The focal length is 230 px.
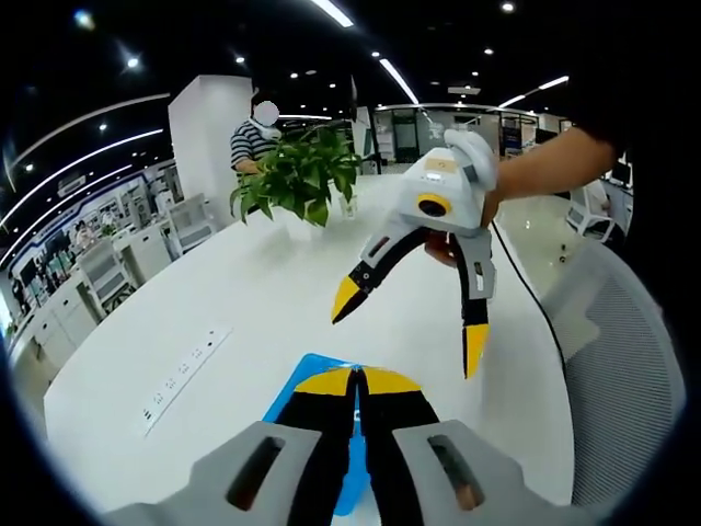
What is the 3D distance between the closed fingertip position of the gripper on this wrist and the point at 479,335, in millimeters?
115

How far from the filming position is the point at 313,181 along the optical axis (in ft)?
1.721

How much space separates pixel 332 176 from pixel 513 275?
517 millimetres

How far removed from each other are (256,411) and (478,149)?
14.80 inches

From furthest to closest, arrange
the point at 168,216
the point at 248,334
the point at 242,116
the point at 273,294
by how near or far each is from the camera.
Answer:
the point at 242,116
the point at 168,216
the point at 273,294
the point at 248,334

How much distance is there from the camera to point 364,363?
30.7 cm

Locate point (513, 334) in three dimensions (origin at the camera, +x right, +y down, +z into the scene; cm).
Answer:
(25.2, 11.3, 29.4)

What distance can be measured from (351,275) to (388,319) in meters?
0.178

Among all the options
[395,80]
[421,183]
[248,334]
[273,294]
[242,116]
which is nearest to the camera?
[421,183]

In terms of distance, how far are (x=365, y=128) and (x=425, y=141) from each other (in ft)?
15.142

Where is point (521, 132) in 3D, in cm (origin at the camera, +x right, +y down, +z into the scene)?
(439.2, -347.5, 417.0)

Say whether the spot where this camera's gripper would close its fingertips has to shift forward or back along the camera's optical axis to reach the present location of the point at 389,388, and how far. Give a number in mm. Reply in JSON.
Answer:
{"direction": "back", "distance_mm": 32}

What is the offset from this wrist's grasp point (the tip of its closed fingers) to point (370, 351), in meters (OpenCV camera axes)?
(0.019, 0.070, 0.209)

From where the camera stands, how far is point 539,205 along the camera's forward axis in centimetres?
329.9

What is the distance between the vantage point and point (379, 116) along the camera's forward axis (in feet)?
17.639

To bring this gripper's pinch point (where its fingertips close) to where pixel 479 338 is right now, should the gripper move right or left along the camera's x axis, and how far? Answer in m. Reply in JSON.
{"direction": "right", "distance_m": 0.101}

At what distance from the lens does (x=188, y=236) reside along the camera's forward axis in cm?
193.9

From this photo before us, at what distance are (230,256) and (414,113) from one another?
6300 millimetres

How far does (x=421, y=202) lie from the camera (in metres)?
0.168

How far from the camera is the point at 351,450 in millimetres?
193

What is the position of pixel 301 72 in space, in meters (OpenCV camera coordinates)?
(-0.978, -3.487, 3.077)

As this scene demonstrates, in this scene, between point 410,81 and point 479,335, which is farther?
point 410,81

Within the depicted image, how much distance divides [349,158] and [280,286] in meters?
0.405

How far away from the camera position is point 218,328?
15.53 inches

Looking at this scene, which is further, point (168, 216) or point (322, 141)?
point (168, 216)

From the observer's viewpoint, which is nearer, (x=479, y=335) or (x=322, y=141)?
(x=479, y=335)

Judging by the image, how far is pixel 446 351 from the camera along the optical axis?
302mm
